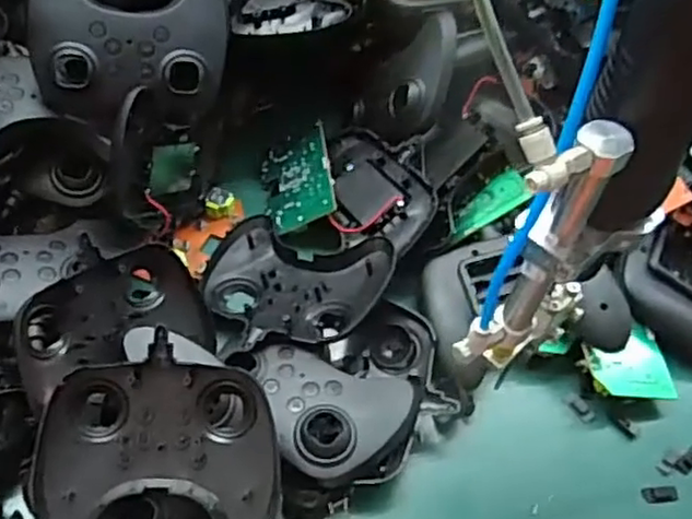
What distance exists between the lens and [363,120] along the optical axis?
54.7 centimetres

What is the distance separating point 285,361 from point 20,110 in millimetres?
224

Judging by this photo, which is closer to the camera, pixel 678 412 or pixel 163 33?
pixel 163 33

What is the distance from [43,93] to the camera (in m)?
0.42

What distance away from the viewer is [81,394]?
37.3 centimetres

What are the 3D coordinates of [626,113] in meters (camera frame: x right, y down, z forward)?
(0.087, -0.046, 0.230)

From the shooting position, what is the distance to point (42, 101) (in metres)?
0.43

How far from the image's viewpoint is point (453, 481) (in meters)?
0.43

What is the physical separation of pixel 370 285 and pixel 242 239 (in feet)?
0.34

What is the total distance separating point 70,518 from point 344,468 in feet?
0.47

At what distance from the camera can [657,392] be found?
465 millimetres

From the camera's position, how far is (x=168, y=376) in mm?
374

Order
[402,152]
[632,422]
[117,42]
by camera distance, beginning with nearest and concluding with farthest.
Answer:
[117,42], [632,422], [402,152]

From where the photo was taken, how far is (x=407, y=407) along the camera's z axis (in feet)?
1.36

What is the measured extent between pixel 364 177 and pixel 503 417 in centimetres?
18.7

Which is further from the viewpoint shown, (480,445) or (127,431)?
(480,445)

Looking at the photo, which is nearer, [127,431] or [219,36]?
[127,431]

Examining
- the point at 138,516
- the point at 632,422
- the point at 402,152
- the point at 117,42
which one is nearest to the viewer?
the point at 138,516

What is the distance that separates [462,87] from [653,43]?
0.30 metres

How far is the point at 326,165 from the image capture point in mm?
520

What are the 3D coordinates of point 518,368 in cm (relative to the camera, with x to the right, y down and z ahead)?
(11.0, 7.0, 47.7)

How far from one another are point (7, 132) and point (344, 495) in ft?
0.96

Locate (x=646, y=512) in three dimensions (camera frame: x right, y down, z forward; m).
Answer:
(0.168, 0.143, 0.429)
